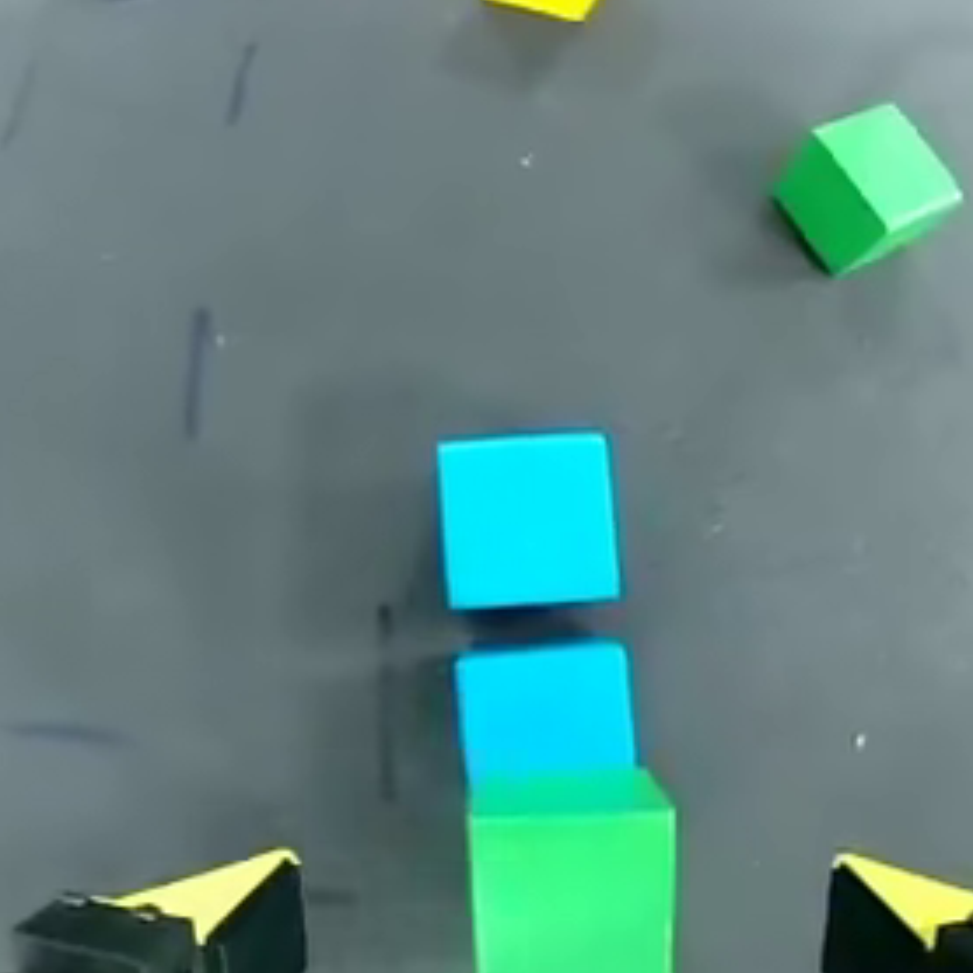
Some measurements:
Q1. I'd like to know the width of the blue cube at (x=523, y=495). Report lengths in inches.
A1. Something like 1.2 inches.

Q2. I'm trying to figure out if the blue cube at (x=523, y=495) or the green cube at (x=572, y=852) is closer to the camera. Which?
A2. The green cube is closest.

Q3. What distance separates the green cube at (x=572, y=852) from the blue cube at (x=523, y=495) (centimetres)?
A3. It comes to 6.2 centimetres.

